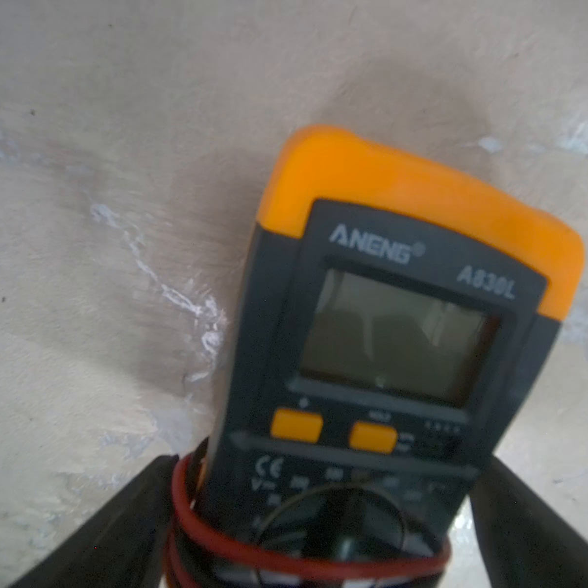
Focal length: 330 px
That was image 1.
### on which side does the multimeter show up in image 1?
Right

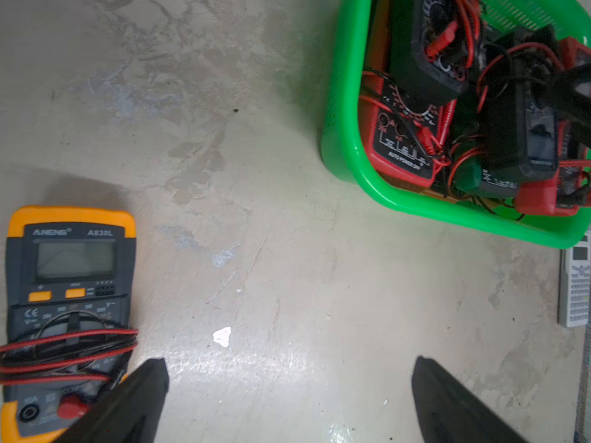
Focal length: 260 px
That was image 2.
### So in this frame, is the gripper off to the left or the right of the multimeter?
Right

